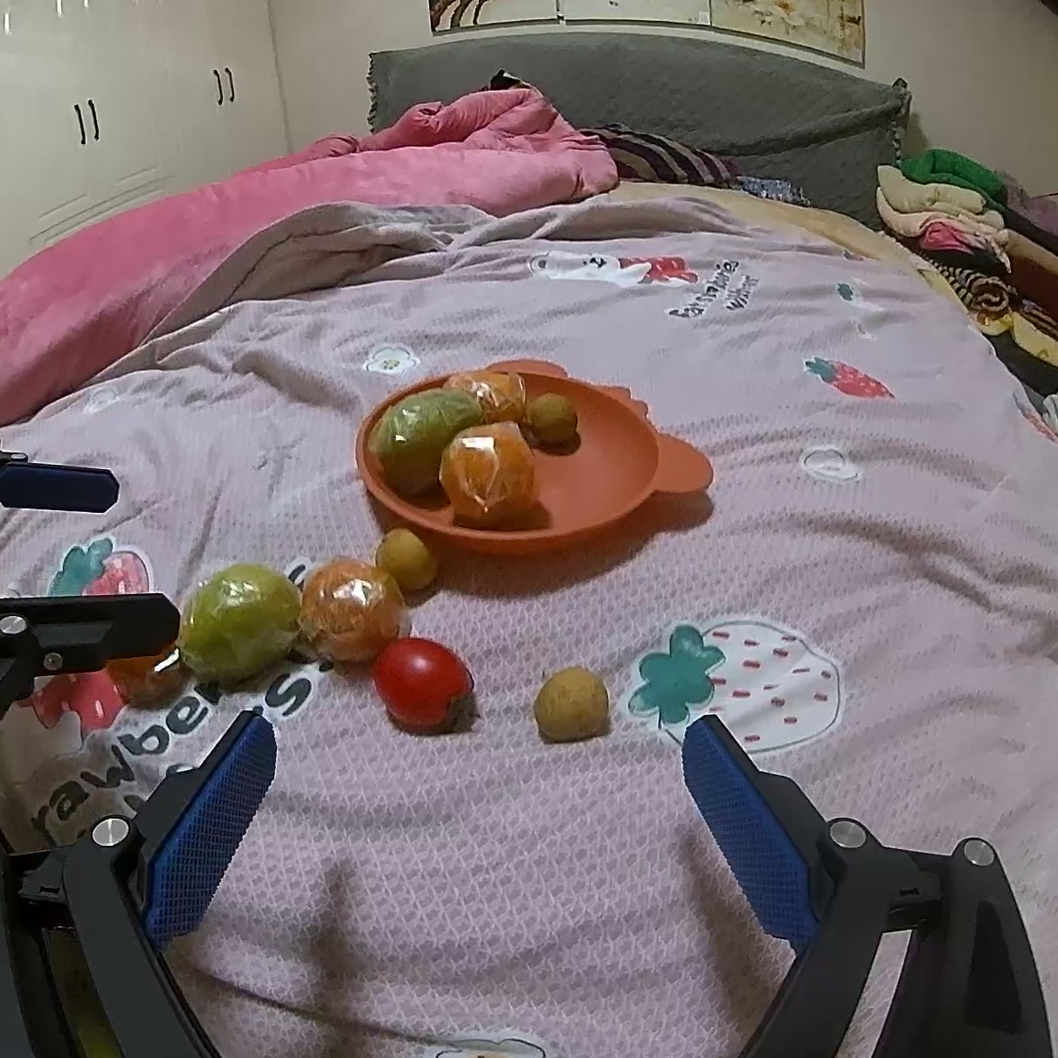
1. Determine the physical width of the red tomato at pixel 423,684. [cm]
3.2 cm
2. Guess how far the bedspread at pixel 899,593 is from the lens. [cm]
17.8 cm
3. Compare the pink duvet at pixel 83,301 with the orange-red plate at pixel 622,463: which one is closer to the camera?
the orange-red plate
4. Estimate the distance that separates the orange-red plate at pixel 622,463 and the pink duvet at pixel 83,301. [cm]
49.6 cm
